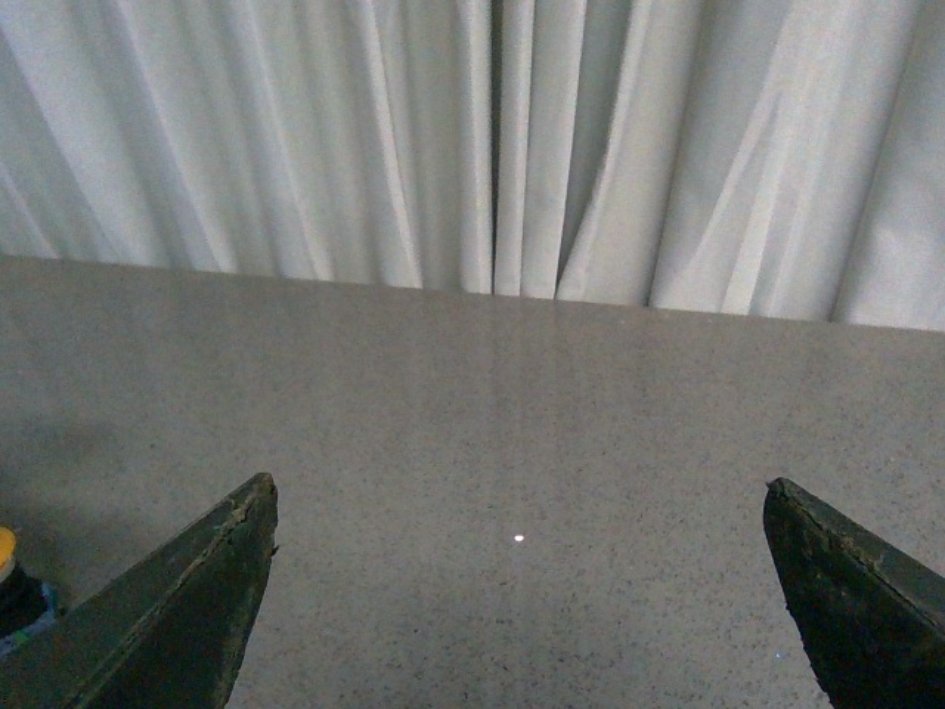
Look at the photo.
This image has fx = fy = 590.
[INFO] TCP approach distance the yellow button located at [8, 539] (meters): 0.140
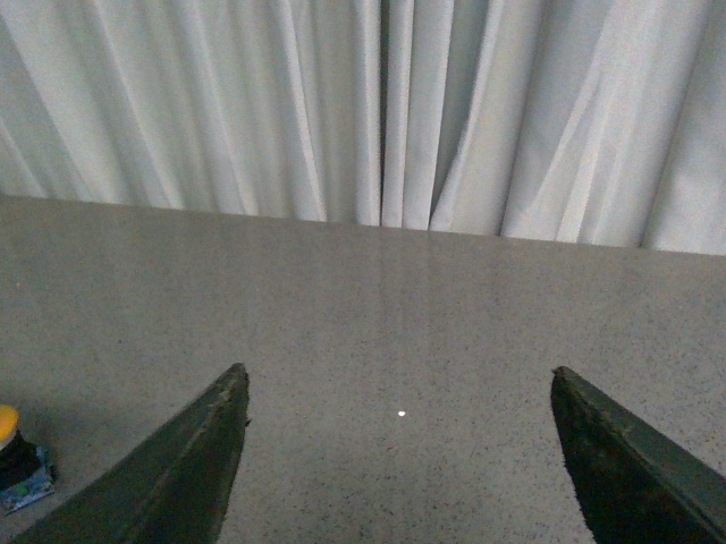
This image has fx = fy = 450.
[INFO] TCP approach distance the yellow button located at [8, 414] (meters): 0.140
